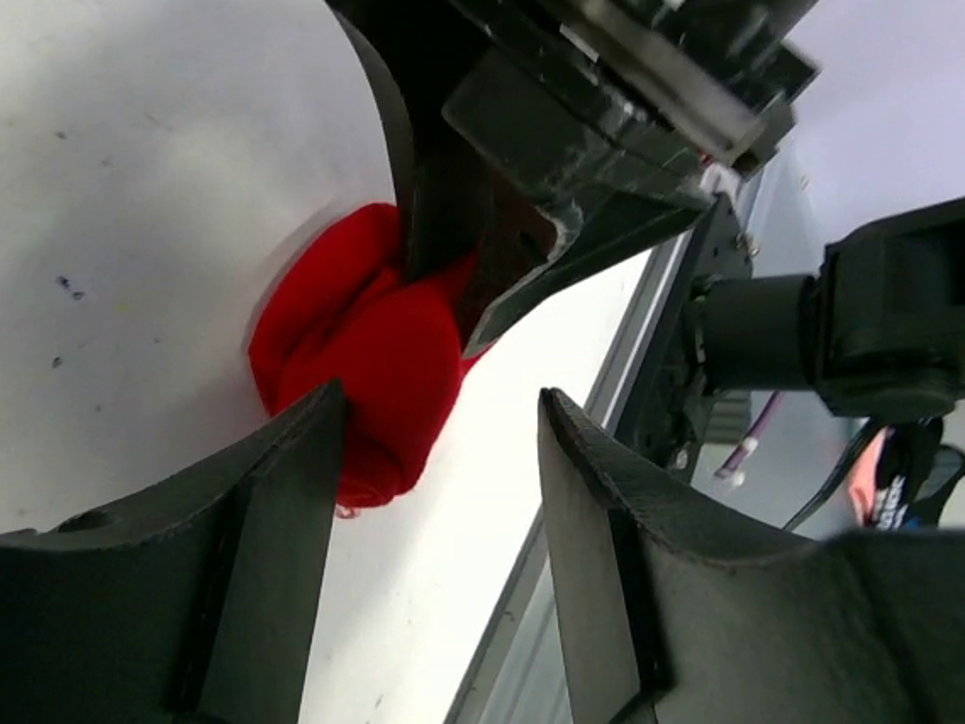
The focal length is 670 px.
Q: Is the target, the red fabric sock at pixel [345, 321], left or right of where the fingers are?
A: Left
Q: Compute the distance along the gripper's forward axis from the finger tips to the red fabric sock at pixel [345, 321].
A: 0.033 meters
